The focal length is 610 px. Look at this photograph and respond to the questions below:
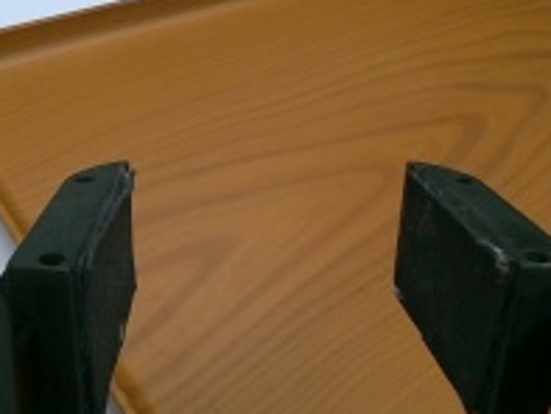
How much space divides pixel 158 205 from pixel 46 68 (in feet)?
0.306

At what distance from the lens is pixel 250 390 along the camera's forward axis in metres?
0.166

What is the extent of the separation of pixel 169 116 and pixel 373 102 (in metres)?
0.092

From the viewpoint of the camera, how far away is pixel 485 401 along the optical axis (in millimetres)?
84

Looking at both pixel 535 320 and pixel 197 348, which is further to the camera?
pixel 197 348

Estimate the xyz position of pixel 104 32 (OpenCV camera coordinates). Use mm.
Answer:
(-80, -81, 278)

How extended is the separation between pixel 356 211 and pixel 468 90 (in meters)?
0.112

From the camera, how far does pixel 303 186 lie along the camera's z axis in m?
0.228

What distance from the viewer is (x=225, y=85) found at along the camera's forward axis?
0.265 meters

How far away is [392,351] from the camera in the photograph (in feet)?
0.602

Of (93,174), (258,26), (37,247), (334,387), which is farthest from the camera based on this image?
(258,26)

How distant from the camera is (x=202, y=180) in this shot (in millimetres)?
220

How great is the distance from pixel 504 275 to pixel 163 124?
0.593ft

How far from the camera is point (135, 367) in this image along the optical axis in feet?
0.536

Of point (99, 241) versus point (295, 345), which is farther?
point (295, 345)

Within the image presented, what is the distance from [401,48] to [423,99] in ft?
0.140

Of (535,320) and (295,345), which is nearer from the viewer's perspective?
(535,320)

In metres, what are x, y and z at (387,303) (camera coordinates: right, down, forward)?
(0.035, 0.031, 0.196)

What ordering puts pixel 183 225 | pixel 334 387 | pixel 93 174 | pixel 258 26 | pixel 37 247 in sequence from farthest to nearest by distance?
1. pixel 258 26
2. pixel 183 225
3. pixel 334 387
4. pixel 93 174
5. pixel 37 247

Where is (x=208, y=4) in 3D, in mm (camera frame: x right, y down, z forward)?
(-35, -104, 311)

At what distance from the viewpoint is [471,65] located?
314 millimetres

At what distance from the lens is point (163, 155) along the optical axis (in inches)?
8.88

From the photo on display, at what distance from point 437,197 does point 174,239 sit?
0.118 metres
